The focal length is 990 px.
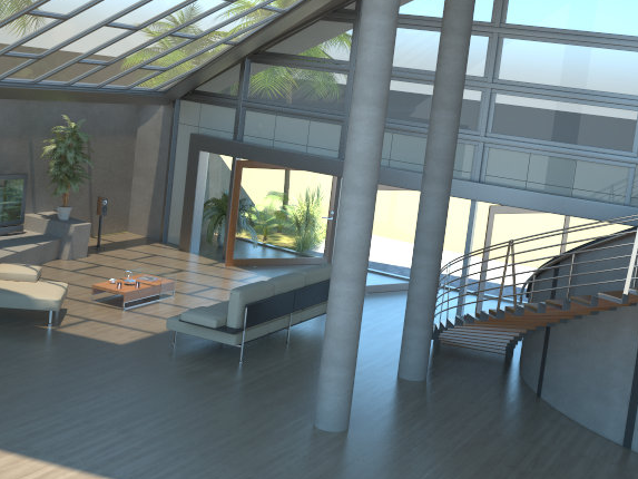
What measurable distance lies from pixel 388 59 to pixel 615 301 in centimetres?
332

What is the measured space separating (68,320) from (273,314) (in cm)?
284

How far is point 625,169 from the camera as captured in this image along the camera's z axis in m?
15.1

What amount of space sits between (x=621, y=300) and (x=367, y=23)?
3728mm

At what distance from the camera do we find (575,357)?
11.7 meters

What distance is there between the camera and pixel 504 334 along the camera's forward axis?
12837 mm

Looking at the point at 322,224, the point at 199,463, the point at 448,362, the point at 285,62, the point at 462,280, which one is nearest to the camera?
the point at 199,463

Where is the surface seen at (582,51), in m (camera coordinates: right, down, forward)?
(4.14, -2.94, 15.13)

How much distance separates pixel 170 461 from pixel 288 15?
906 cm

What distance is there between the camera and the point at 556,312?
10.5 m

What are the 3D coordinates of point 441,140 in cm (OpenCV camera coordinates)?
(152, -122, 1212)

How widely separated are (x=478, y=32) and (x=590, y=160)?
2.78 m

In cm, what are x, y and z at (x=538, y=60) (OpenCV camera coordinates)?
(350, -285, 1545)

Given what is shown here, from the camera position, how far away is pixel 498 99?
622 inches

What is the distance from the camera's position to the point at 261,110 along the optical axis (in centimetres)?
1828

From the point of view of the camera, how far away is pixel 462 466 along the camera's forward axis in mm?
9968

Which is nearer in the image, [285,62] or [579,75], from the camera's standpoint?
[579,75]

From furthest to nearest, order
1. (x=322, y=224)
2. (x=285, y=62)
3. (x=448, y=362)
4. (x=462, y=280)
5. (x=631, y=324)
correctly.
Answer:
(x=322, y=224), (x=285, y=62), (x=462, y=280), (x=448, y=362), (x=631, y=324)

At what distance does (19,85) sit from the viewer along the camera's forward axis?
15596 millimetres

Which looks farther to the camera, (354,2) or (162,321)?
(354,2)

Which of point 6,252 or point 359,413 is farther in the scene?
point 6,252

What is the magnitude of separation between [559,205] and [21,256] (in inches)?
337

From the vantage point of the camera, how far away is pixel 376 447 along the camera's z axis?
33.6ft
